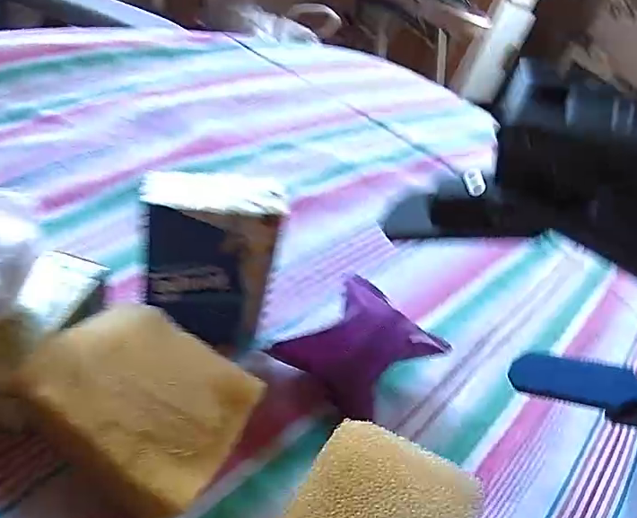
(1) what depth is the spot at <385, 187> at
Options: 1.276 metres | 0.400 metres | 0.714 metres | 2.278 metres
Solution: 0.400 metres
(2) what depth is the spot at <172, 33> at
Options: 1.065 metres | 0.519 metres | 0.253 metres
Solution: 0.519 metres
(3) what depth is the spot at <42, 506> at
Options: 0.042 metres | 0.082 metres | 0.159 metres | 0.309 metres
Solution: 0.159 metres
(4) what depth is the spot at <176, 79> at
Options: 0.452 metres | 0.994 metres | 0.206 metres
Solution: 0.452 metres
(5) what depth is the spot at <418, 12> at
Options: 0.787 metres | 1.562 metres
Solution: 1.562 metres
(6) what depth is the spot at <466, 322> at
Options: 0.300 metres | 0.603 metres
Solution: 0.300 metres
